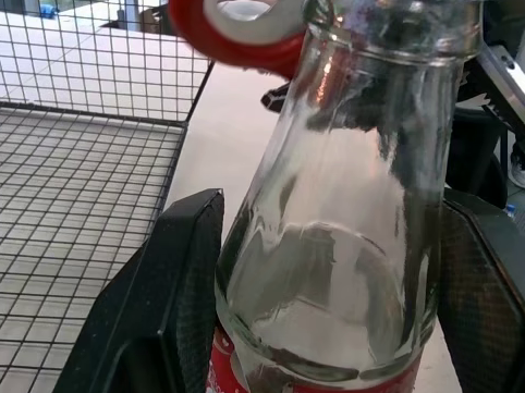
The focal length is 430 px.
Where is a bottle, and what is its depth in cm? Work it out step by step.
Pixel: (304, 366)
Edges: (260, 164), (441, 207)
Apparent size = sqrt((441 - 260)**2 + (207 - 164)**2) = 186 px
True size ~ 3.5 cm
Depth = focal length * true size / apparent size = 430 * 3.5 / 186 = 8.1 cm
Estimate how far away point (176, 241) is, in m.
0.07
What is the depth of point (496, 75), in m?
0.14
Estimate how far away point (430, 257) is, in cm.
8.0
